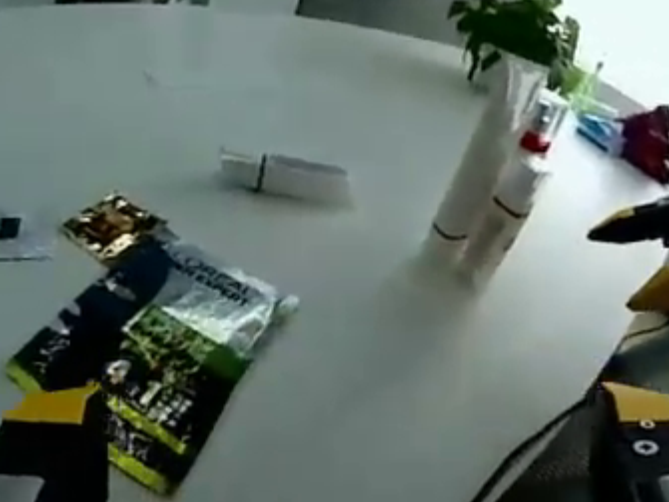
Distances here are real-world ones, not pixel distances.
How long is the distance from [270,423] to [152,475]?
71 mm

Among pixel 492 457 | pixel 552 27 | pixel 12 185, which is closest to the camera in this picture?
pixel 492 457

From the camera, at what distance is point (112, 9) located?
2.602 feet

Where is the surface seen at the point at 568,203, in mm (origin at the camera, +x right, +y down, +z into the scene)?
(361, -66, 581)

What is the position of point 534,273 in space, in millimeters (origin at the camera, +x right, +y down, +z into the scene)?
(204, 26, 400)

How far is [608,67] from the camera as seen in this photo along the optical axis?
194.5 centimetres

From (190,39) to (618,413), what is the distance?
0.85 metres

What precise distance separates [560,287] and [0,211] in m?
0.52

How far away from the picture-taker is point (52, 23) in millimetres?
631

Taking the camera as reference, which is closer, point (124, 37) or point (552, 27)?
point (124, 37)

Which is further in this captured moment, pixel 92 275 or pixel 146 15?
pixel 146 15

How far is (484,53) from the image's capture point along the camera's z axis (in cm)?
95.6

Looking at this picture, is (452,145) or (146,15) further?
(146,15)

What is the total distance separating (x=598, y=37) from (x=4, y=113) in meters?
2.74

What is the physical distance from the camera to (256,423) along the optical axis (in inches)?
8.40

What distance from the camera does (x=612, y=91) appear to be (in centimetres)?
192.8

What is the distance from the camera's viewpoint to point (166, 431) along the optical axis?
0.19 m

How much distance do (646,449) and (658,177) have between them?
1289 mm

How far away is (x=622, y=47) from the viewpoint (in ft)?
6.01

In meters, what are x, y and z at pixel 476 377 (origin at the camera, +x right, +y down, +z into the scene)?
(0.098, 0.090, 0.277)

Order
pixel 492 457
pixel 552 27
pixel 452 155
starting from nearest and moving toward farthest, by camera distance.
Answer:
1. pixel 492 457
2. pixel 452 155
3. pixel 552 27

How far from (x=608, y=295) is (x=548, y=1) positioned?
3.072 ft

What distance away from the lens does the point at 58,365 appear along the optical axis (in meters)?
0.20
